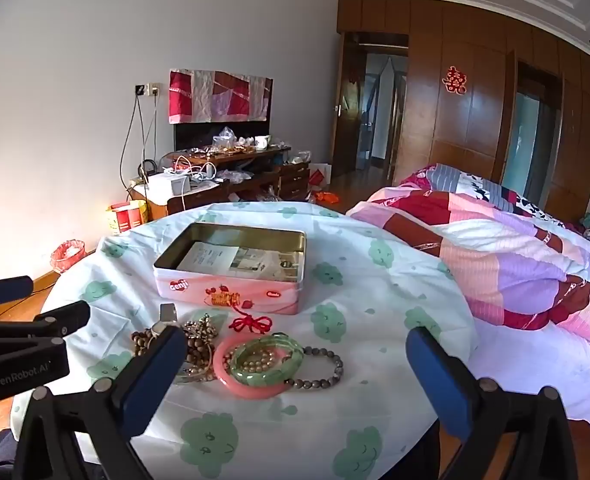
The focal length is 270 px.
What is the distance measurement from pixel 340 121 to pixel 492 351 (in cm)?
333.1

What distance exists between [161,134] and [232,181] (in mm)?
585

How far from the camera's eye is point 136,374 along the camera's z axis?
0.213 ft

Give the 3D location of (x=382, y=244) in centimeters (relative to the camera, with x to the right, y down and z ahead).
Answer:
(15.8, 0.7, 46.2)

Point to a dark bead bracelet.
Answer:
(324,368)

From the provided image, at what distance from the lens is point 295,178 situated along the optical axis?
216.2 cm

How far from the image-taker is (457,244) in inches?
24.92

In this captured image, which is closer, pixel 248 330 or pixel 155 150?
pixel 248 330

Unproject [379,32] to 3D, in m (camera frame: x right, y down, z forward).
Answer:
(1.045, -2.602, 2.413)

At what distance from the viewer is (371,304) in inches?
13.16

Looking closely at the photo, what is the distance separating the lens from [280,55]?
201.5cm

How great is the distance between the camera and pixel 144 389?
0.210 ft

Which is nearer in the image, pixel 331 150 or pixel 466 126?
pixel 466 126

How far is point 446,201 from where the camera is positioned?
836mm

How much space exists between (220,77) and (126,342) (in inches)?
69.57

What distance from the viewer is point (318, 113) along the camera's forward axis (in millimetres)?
2820

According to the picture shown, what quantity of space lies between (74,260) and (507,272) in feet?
5.689

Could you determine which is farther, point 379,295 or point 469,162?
point 469,162
